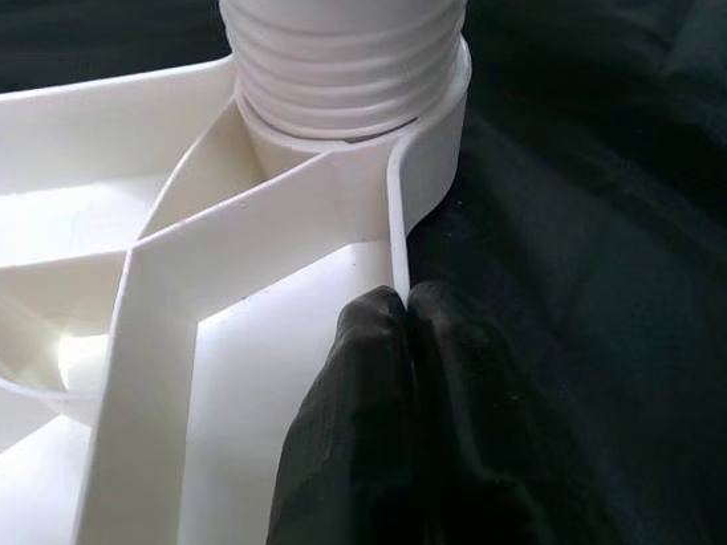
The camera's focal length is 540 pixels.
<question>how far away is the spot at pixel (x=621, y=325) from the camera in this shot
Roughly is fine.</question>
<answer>Somewhere near 13 centimeters.</answer>
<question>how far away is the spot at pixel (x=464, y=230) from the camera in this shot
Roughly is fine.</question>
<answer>Somewhere near 15 centimeters.</answer>
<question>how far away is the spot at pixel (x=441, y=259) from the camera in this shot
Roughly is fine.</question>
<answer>Somewhere near 15 centimeters.</answer>
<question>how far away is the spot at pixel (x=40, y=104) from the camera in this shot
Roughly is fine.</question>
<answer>Somewhere near 18 centimeters.</answer>
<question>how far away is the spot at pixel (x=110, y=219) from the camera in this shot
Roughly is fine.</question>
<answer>Somewhere near 19 centimeters.</answer>
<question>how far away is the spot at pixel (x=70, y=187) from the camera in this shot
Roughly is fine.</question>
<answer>Somewhere near 20 centimeters.</answer>
